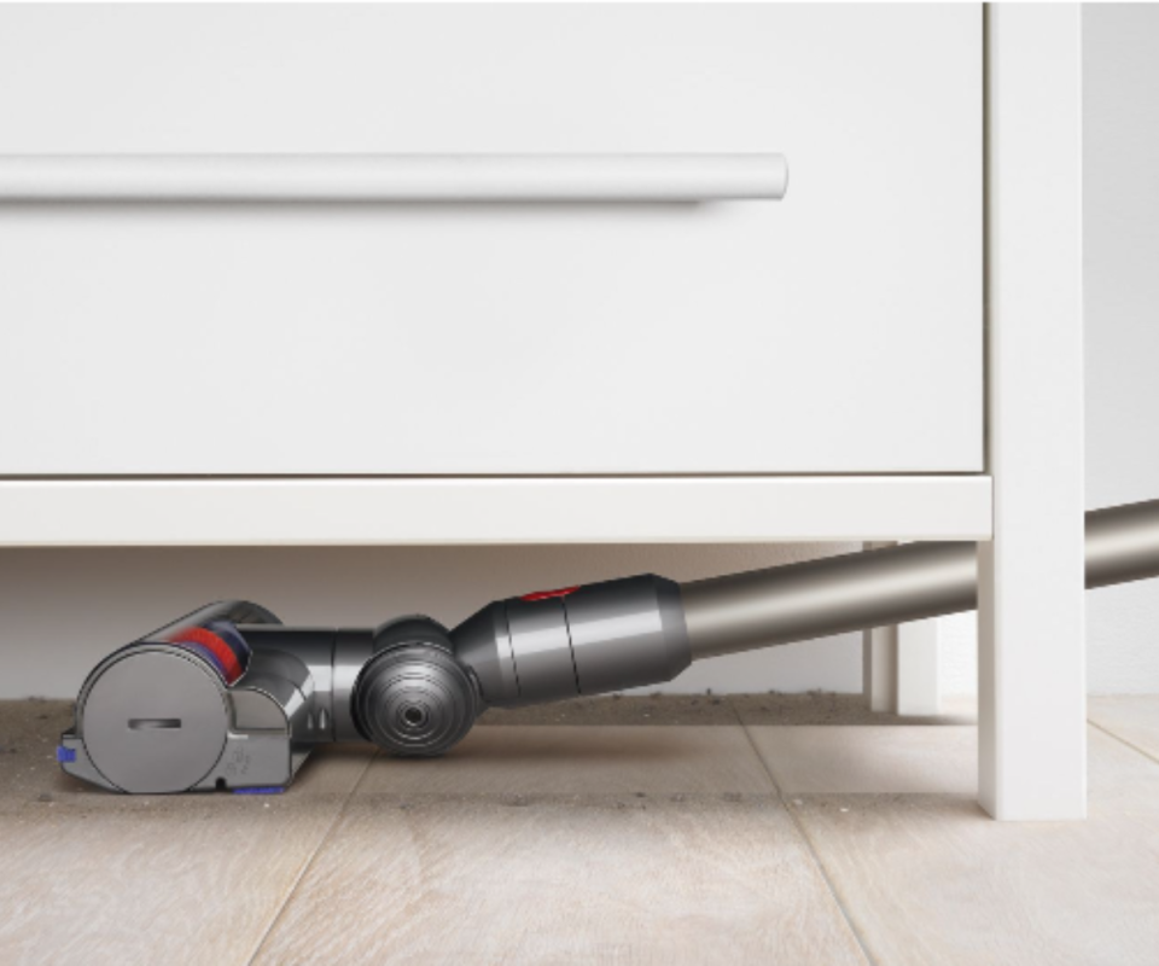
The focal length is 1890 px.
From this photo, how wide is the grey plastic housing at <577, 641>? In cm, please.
Around 4.9 cm across.
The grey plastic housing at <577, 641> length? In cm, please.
It's about 10.8 cm long.
